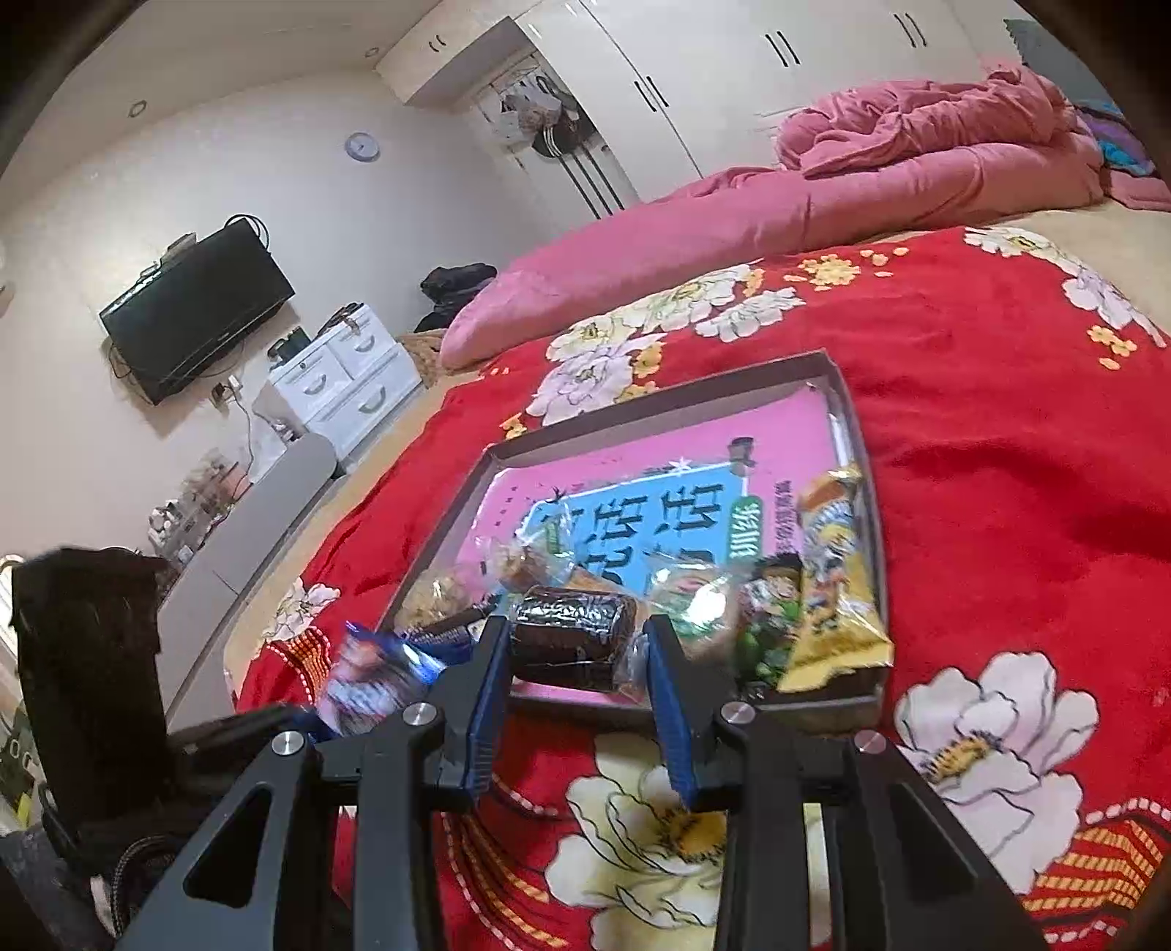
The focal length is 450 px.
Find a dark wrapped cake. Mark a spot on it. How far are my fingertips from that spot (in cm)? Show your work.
Where the fingertips would meet: at (584, 636), depth ≈ 12.9 cm
Dark wrapped cake: at (568, 636), depth ≈ 10.7 cm
Ahead = object depth - fingertip depth = 10.7 - 12.9 = -2.2 cm
Right of the fingertips ≈ -0.4 cm
Down from the fingertips ≈ -0.6 cm
Distance = √(ahead² + right² + down²) = √((-2.2)² + (-0.4)² + (-0.6)²) = 2.3 cm
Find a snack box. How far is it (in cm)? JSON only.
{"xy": [658, 409], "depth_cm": 32.9}
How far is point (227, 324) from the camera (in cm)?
123.1
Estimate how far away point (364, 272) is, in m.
1.855
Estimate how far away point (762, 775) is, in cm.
6.0
